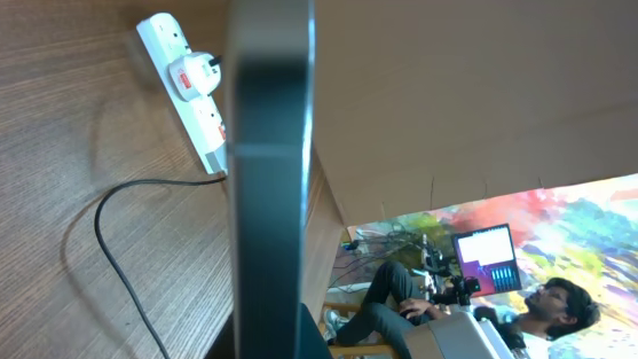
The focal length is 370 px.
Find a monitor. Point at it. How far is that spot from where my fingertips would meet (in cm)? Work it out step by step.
Where the fingertips would meet: at (268, 320), depth ≈ 9.5 cm
Monitor: at (483, 246), depth ≈ 232.6 cm
Forward = object depth − fingertip depth = 232.6 − 9.5 = 223.1 cm
Right of the fingertips ≈ 133.3 cm
Down from the fingertips ≈ 32.6 cm
Total distance = √(forward² + right² + down²) = √(223.1² + 133.3² + 32.6²) = 261.9 cm
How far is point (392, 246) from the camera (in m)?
2.612
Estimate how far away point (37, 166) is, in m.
0.300
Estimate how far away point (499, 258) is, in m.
2.311
